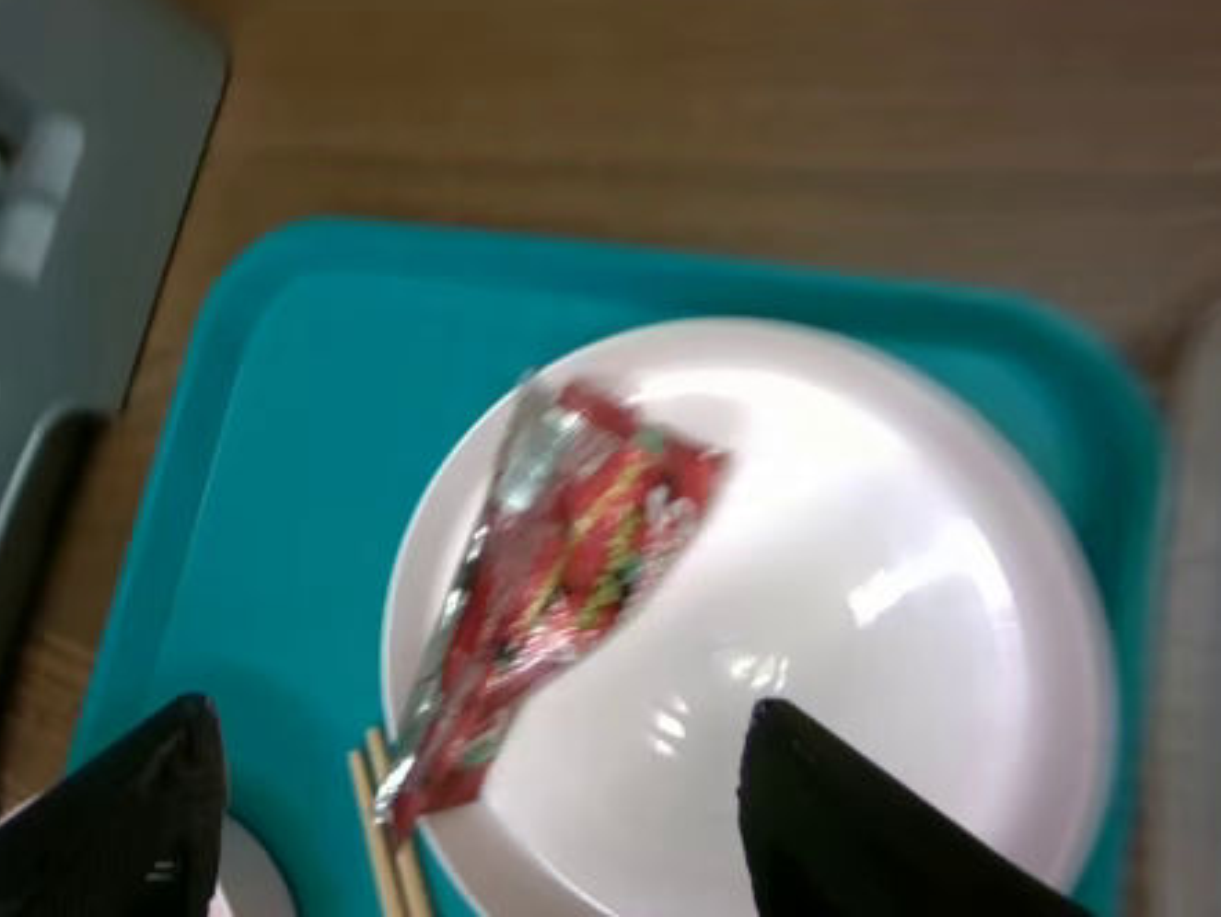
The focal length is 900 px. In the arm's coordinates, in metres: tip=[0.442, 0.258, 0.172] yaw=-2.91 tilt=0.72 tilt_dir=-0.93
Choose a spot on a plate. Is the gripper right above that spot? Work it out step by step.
Plate: at (877, 595)
Where the gripper would land: (682, 670)
Offset right in the picture ≈ 0.052 m
Offset up in the picture ≈ 0.021 m
Picture right, in the arm's axes = (cos(yaw), sin(yaw)) = (cos(-2.91), sin(-2.91)) = (-0.973, -0.230)
Picture up, in the arm's axes = (-sin(yaw), cos(yaw)) = (0.230, -0.973)
Move = offset right · picture right + offset up · picture up = 0.052 · (-0.973, -0.230) + 0.021 · (0.230, -0.973) = (-0.046, -0.032) m
New position = tip + move = (0.442, 0.258) + (-0.046, -0.032) = (0.396, 0.226) m
Distance to move = √((-0.046)² + (-0.032)²) = 0.056 m
Lined up (within 0.02 m)? 0.056 ≥ 0.02, so no
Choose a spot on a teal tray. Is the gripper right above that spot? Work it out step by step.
Teal tray: at (379, 324)
Where the gripper would land: (682, 670)
Offset right in the picture ≈ -0.103 m
Offset up in the picture ≈ 0.116 m
Picture right, in the arm's axes = (cos(yaw), sin(yaw)) = (cos(-2.91), sin(-2.91)) = (-0.973, -0.230)
Picture up, in the arm's axes = (-sin(yaw), cos(yaw)) = (0.230, -0.973)
Move = offset right · picture right + offset up · picture up = -0.103 · (-0.973, -0.230) + 0.116 · (0.230, -0.973) = (0.127, -0.089) m
New position = tip + move = (0.442, 0.258) + (0.127, -0.089) = (0.569, 0.169) m
Distance to move = √(0.127² + (-0.089)²) = 0.155 m
Lined up (within 0.02 m)? 0.155 ≥ 0.02, so no
